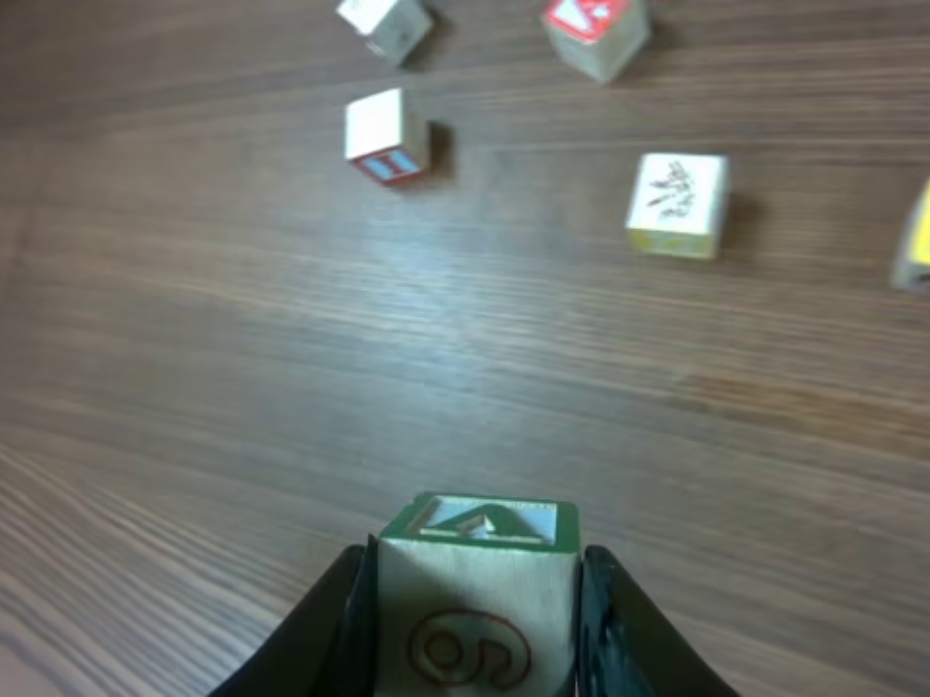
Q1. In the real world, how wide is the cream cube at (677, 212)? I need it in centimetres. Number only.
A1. 3.3

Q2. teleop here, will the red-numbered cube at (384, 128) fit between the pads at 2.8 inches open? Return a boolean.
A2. true

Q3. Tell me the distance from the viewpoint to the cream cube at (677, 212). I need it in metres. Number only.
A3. 0.233

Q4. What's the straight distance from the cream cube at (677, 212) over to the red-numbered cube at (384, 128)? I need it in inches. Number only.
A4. 5.7

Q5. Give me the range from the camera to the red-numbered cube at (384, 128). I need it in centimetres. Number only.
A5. 29.7

